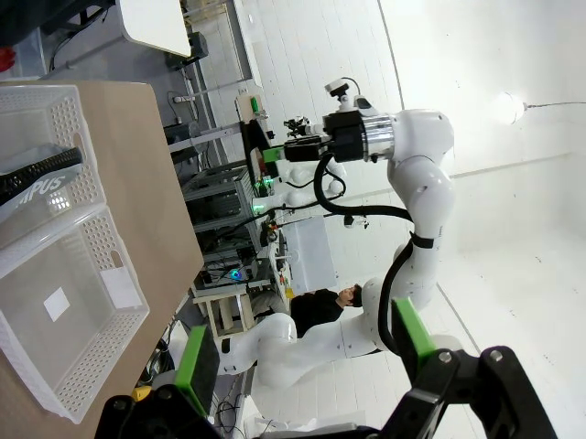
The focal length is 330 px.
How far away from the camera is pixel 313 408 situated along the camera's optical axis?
2264 millimetres

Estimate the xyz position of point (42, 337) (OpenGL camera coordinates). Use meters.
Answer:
(-0.363, -0.162, -0.360)

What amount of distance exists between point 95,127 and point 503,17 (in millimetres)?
4268

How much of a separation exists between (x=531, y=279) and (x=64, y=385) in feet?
12.426

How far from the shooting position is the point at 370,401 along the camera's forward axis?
217.4 centimetres

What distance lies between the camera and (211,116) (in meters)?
3.547

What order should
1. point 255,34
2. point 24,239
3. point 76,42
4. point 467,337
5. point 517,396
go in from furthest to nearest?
1. point 255,34
2. point 467,337
3. point 76,42
4. point 24,239
5. point 517,396

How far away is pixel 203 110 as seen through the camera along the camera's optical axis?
3.503 m

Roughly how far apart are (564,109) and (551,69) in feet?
1.746

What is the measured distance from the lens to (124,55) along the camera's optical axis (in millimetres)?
2120

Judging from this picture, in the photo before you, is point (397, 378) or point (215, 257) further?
point (215, 257)

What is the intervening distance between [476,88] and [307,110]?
6.529ft

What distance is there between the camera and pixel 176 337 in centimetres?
95.4

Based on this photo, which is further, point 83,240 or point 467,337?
point 467,337

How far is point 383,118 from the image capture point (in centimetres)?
54.8

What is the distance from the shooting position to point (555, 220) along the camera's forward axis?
355.6 cm

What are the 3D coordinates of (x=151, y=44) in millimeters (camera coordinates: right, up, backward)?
(-458, 577, -888)

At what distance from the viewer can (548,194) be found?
3.470 m

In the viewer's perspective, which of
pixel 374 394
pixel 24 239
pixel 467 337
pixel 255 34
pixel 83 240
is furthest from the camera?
pixel 255 34

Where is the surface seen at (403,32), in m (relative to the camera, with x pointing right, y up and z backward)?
(1.187, 2.099, -3.082)

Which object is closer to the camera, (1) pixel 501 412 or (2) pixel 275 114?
(1) pixel 501 412

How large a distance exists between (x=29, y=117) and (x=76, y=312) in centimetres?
32.8

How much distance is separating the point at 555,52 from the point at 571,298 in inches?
116.71
